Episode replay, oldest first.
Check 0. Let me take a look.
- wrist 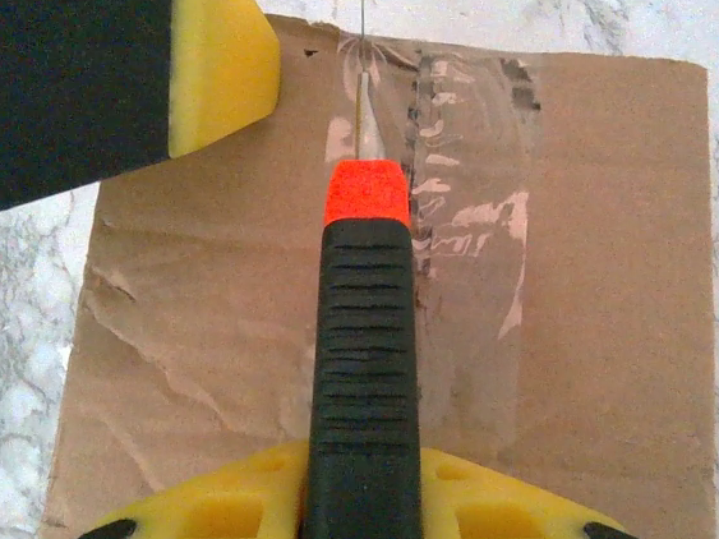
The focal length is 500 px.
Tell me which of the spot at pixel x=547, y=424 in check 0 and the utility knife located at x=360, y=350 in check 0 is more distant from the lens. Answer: spot at pixel x=547, y=424 in check 0
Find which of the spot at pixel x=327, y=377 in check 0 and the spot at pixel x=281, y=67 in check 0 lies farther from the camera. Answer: spot at pixel x=281, y=67 in check 0
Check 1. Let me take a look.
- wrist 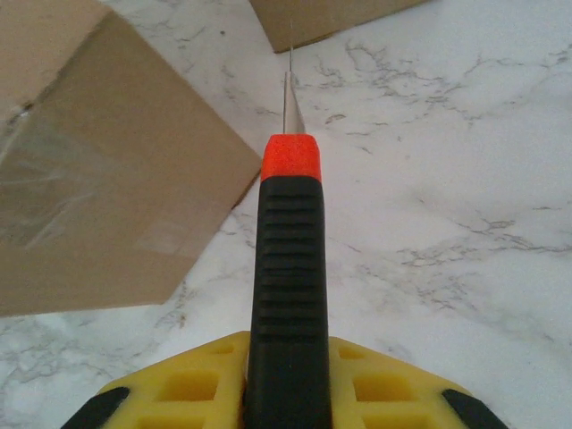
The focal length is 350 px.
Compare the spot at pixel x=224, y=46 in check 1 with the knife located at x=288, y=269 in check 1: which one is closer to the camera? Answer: knife located at x=288, y=269 in check 1
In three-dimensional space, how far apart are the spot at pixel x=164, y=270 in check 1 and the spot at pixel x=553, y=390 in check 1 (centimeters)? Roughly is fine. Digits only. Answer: 24
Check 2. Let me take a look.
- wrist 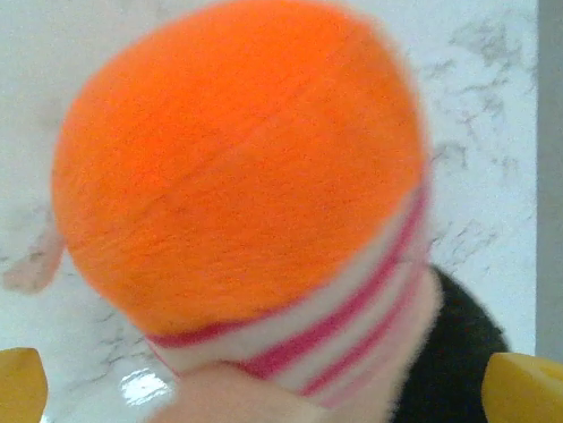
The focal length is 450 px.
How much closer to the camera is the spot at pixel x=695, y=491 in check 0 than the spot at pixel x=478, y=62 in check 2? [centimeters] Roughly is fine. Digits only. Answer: 11
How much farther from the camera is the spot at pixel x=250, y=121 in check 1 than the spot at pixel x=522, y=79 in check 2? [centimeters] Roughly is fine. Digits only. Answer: 4
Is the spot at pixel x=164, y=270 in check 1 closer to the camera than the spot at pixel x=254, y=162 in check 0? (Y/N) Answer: N
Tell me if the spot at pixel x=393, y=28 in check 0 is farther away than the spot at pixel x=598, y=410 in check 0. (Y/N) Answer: Y
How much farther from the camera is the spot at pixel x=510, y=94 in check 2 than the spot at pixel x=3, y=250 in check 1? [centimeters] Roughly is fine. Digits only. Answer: 10
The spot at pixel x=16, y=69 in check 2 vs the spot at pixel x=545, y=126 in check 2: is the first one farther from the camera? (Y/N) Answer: N
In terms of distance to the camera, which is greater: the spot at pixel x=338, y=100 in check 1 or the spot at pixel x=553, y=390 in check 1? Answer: spot at pixel x=338, y=100 in check 1
